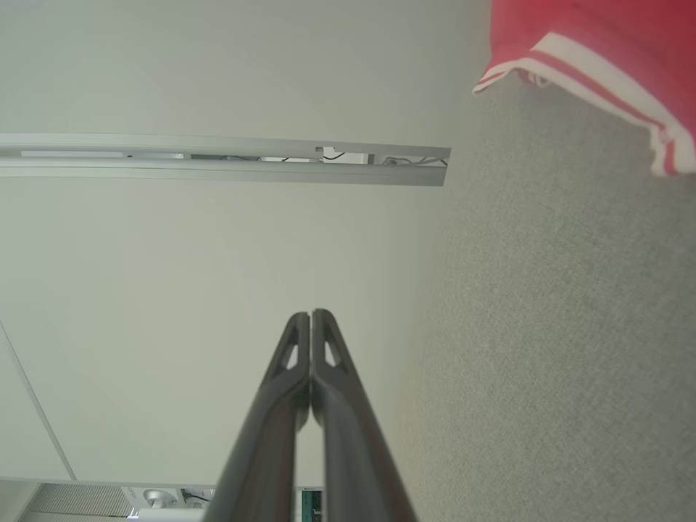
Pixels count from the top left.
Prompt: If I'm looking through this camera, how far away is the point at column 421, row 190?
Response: 727 mm

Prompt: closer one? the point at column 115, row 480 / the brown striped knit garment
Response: Not in the image

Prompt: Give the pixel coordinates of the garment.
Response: column 635, row 66

